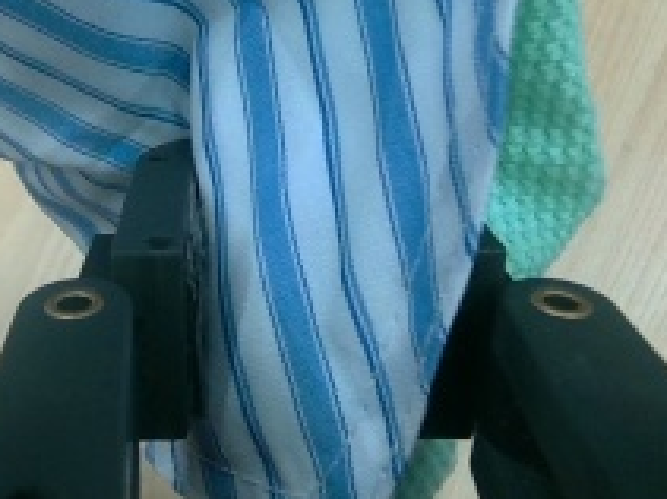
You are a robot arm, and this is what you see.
Does the photo show a blue-and-white striped cloth? Answer yes or no. -> Yes
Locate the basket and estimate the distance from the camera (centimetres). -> No basket in view
